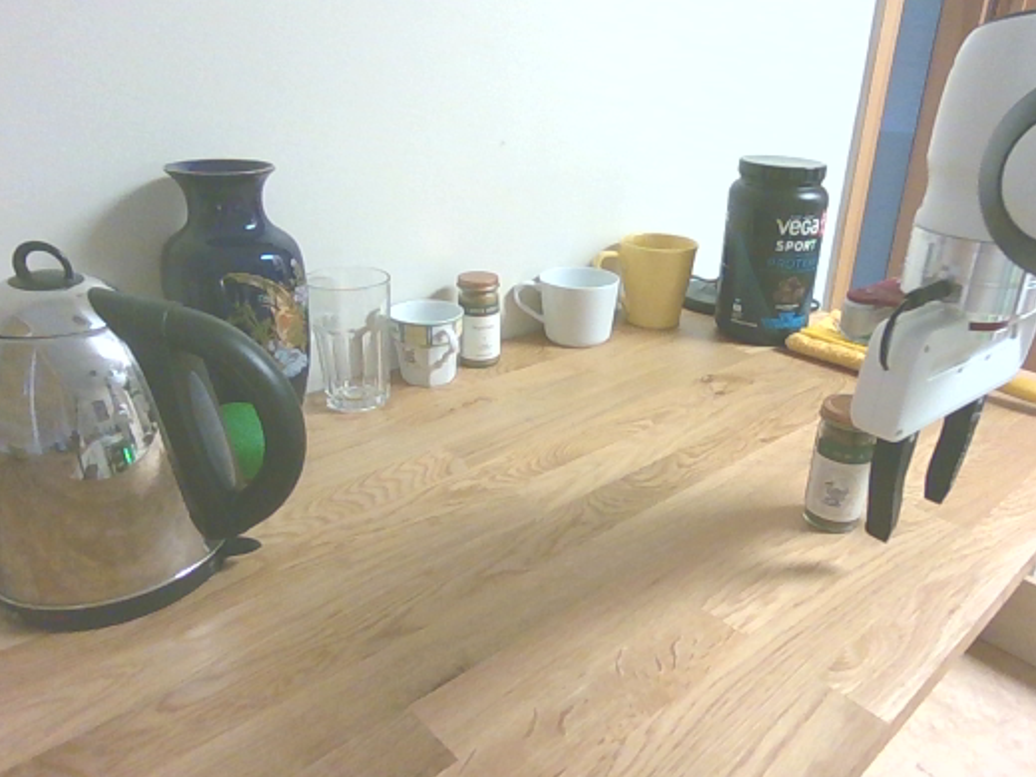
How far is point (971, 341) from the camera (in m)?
0.527
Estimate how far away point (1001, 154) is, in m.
0.380
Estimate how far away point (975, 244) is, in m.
0.480
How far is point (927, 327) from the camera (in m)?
0.474
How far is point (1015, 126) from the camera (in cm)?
37.5
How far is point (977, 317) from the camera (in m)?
0.508
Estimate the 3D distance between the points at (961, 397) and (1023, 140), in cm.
21.9
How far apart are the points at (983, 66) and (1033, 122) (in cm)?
11.3
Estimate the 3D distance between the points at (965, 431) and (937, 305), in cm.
14.5
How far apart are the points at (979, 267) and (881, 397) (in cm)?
10.0
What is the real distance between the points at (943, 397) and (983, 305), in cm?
6.6
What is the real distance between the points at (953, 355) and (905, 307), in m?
0.065
